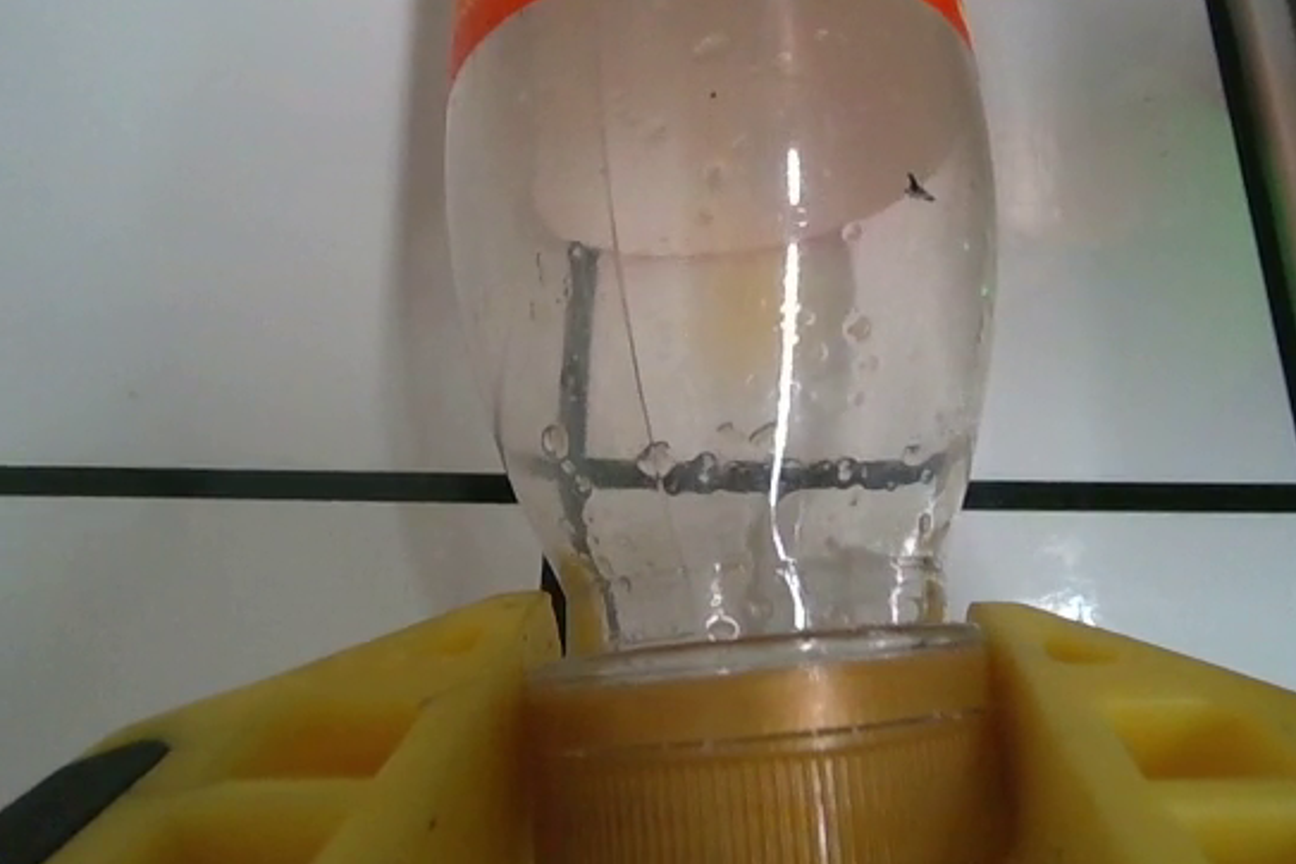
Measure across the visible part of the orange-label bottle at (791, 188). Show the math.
Real size ≈ 5.9 cm
Edge pixels: (447, 188), (994, 188)
Apparent size = 994 - 447 = 547 px
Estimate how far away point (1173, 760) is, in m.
0.072
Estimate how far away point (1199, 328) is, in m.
0.133
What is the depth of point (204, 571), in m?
0.116
